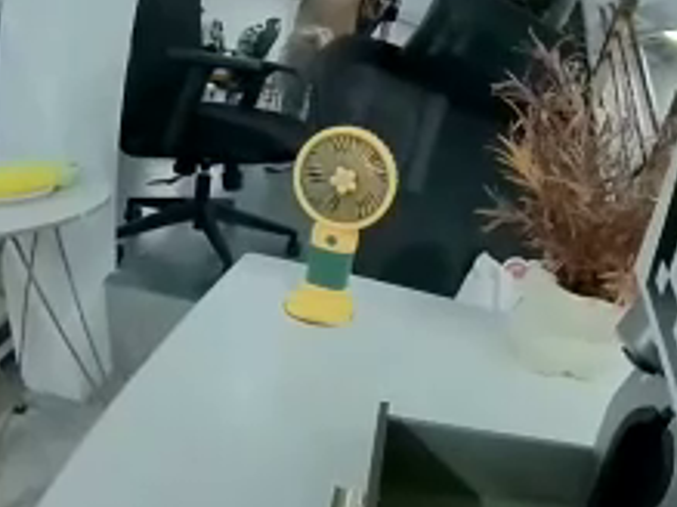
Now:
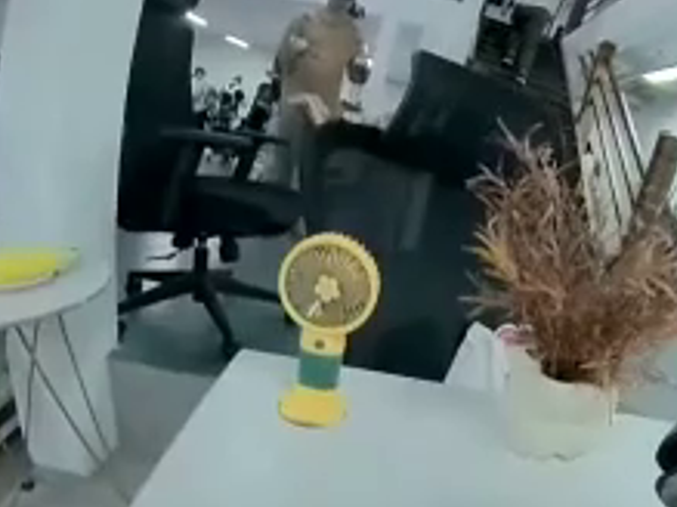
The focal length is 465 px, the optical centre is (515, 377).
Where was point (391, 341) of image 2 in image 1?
[399, 260]
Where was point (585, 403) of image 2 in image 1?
[601, 320]
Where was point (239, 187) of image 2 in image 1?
[245, 113]
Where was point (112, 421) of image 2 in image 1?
[108, 345]
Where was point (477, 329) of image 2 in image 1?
[485, 259]
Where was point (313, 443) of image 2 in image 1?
[320, 343]
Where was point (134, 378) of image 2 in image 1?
[131, 303]
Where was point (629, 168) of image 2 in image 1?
[642, 124]
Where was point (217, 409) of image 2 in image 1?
[217, 306]
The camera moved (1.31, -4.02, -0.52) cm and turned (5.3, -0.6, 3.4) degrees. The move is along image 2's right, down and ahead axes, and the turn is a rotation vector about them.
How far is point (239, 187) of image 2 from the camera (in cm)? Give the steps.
Same point in image 1: (245, 113)
Lens distortion: too large to triangulate
Depth ≈ 124.1 cm
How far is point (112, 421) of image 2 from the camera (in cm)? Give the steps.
Same point in image 1: (108, 345)
Lens distortion: too large to triangulate
Depth ≈ 114.1 cm
